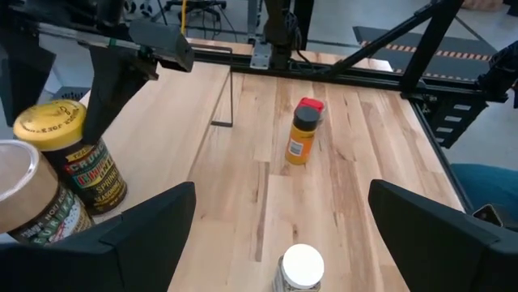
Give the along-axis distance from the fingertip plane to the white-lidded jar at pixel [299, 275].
~4.6 inches
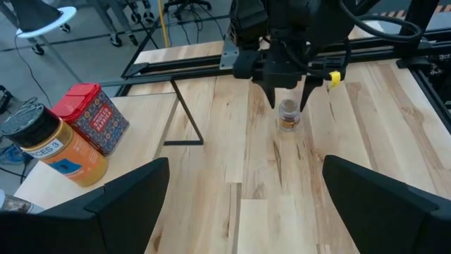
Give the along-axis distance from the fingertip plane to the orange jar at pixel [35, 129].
~4.5 inches
